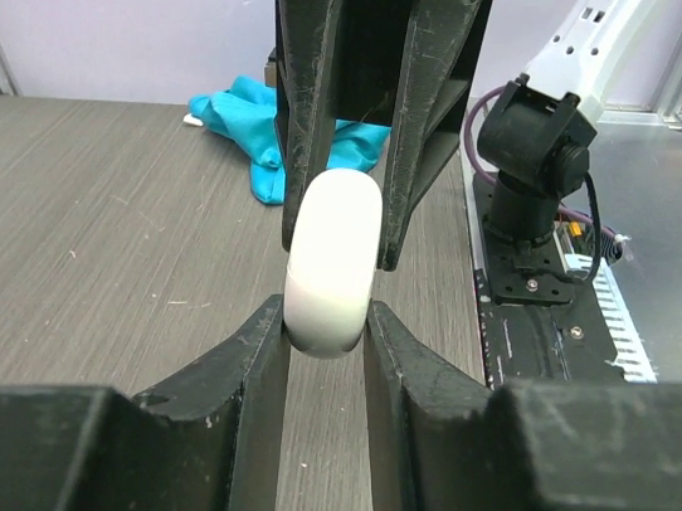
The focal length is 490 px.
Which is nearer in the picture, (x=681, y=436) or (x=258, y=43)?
(x=681, y=436)

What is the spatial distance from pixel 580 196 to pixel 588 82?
0.213 m

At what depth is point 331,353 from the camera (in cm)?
11.8

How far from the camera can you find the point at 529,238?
47.7 cm

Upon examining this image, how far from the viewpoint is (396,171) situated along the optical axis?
136 millimetres

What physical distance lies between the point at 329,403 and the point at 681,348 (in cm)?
29.1

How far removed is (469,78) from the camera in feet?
0.570

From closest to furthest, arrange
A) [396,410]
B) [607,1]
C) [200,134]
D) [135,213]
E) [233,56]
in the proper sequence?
[396,410] < [607,1] < [135,213] < [200,134] < [233,56]

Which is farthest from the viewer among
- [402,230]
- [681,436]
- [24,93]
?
[24,93]

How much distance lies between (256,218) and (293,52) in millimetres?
399

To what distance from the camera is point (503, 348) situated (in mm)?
407

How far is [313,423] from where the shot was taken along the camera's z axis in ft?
1.168

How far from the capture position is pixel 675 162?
612 millimetres

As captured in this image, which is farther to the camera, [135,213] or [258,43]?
[258,43]

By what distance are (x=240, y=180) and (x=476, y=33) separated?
451 mm

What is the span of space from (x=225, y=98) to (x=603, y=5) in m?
0.414

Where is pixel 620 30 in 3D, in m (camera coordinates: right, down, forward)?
(0.211, -0.170, 0.371)

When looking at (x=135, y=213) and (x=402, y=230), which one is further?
(x=135, y=213)

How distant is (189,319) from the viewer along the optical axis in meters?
0.426

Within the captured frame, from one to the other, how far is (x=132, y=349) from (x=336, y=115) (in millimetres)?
305

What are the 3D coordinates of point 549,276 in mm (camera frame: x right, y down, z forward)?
(190, 19, 454)

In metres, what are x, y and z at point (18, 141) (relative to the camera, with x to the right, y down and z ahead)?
(-0.433, -0.153, 0.645)

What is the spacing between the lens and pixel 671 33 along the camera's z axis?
0.647 metres
